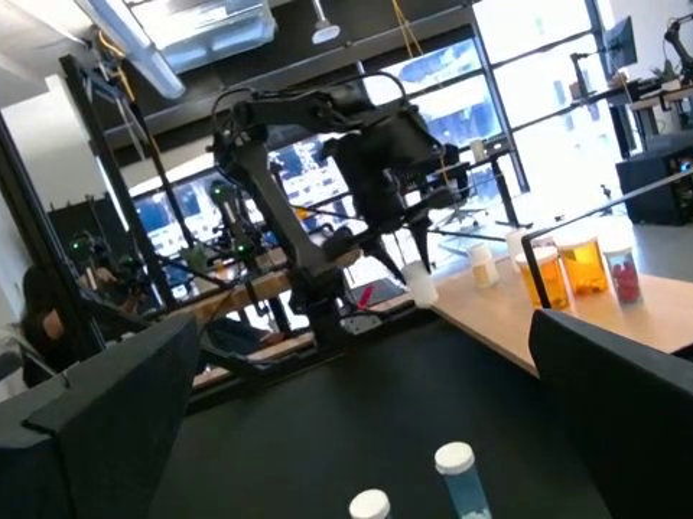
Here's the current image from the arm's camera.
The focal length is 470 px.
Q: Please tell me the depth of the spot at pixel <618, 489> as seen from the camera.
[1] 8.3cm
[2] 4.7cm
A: [1] 8.3cm
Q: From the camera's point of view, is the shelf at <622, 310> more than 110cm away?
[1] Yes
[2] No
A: [2] No
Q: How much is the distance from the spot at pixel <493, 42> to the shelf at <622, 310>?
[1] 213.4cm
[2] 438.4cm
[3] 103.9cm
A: [2] 438.4cm
